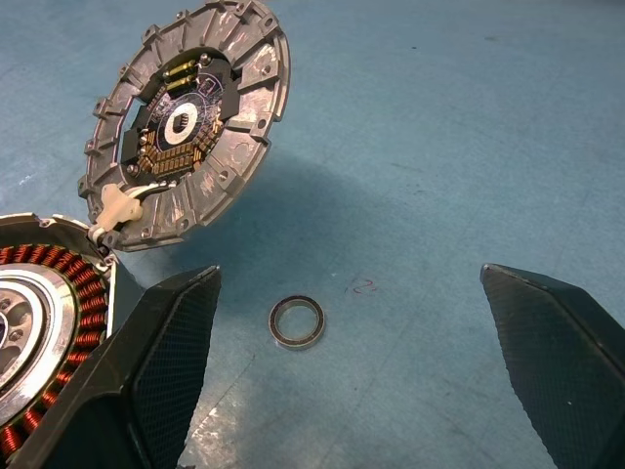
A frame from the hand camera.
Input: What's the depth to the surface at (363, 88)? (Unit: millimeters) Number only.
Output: 239
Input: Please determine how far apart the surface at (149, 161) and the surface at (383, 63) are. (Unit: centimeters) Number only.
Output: 17.7
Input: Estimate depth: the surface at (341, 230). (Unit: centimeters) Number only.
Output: 17.4
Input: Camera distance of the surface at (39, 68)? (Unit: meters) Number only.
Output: 0.287
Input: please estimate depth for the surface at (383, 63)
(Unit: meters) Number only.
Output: 0.254
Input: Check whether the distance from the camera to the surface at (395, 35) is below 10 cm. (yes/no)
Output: No
